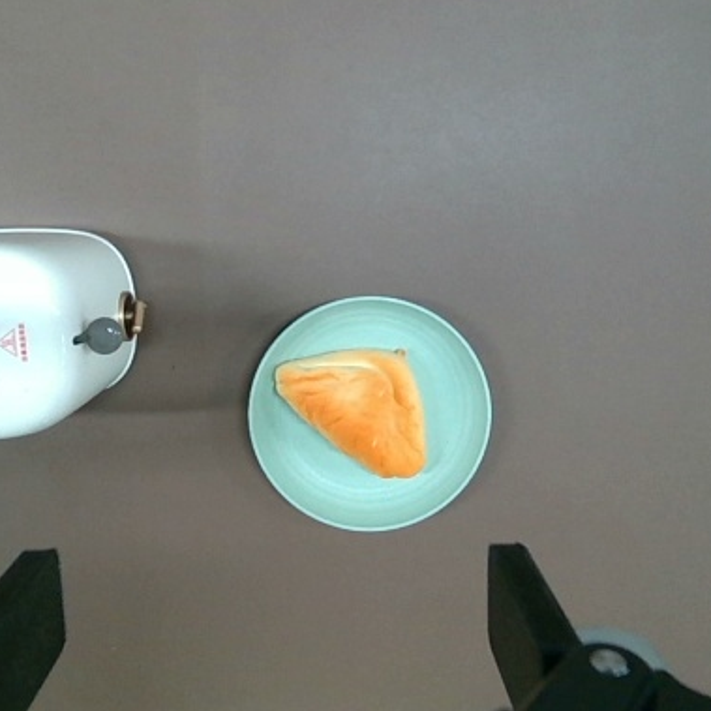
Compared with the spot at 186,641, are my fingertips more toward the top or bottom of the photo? top
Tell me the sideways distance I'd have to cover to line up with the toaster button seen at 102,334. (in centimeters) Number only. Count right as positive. -13.8
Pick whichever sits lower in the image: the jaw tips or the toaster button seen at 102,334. the jaw tips
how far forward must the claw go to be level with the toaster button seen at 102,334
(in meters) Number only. 0.316
